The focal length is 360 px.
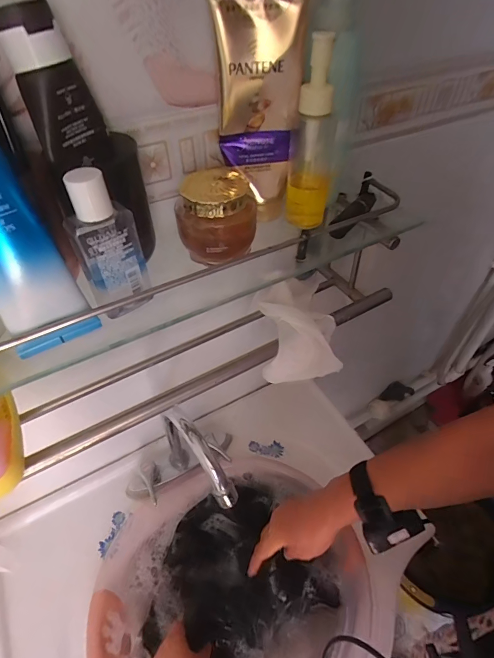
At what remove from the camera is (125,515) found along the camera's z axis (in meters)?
0.560

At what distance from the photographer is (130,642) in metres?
0.467

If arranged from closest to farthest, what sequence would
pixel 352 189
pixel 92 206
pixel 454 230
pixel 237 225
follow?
pixel 92 206 → pixel 237 225 → pixel 352 189 → pixel 454 230

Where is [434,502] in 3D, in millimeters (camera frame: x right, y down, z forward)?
(201, 185, 386)

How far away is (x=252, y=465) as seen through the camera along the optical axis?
1.966 feet

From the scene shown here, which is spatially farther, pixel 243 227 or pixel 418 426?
pixel 418 426

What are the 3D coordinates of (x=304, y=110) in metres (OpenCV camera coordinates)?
(0.051, -0.196, 0.324)

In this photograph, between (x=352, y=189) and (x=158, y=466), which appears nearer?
(x=352, y=189)

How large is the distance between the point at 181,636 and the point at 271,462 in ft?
0.844

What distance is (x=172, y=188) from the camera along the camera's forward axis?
1.193 ft

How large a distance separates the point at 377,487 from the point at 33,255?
1.328ft

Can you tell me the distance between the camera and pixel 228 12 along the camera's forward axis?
275mm

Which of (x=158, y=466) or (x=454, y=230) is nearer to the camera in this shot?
(x=158, y=466)

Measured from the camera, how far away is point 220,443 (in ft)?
2.021

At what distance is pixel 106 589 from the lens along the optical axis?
0.493 m

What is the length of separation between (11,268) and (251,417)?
48.5 cm

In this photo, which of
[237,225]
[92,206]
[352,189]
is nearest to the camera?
[92,206]

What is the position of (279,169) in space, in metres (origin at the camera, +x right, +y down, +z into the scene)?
(0.033, -0.161, 0.365)

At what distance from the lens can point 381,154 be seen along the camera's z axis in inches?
19.73

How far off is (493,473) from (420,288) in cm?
79.6

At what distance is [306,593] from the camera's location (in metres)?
0.473

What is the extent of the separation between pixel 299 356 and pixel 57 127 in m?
0.306

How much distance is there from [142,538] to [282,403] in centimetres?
30.4
